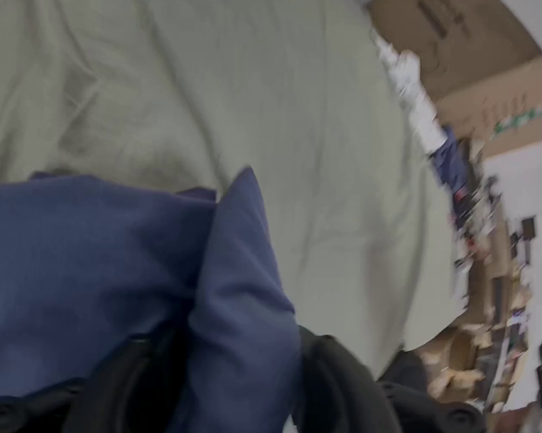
The point at column 346, row 48 vs the point at column 351, row 139, which is nearer the lens? Reply in plain English.
Answer: The point at column 351, row 139 is in front.
What's the distance to the point at column 248, row 139 from the camera position, in millimeters? Reply in plain English.
Answer: The camera is 190 millimeters from the point at column 248, row 139.
what is distance of the point at column 410, row 239 to the camera
Use millimeters. Reply in plain English.
Answer: Around 378 millimeters.
which is nearer, the point at column 63, row 116 or the point at column 244, row 56
Reply in plain English.
Answer: the point at column 63, row 116
depth from camera for the point at column 122, row 141
Use millimeters. Reply in plain English.
Answer: Roughly 129 millimeters.
